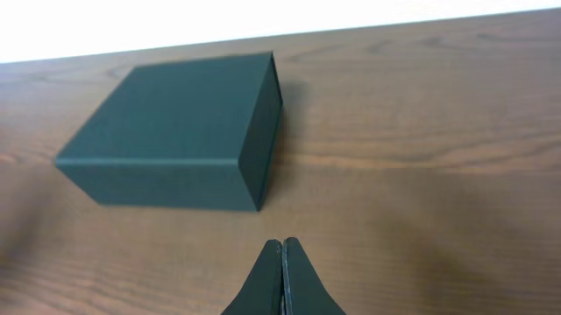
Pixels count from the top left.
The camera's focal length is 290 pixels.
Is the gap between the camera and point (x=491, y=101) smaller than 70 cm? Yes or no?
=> Yes
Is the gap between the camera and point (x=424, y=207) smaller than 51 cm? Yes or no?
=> Yes
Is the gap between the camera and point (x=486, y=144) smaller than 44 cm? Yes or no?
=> Yes
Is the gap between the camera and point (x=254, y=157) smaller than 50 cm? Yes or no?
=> Yes
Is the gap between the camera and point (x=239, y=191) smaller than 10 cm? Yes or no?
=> No
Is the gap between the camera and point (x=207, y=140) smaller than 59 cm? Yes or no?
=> Yes
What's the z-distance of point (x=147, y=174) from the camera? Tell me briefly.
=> The depth is 26.7 cm.
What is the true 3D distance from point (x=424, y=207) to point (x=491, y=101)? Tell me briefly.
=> ~18.2 cm
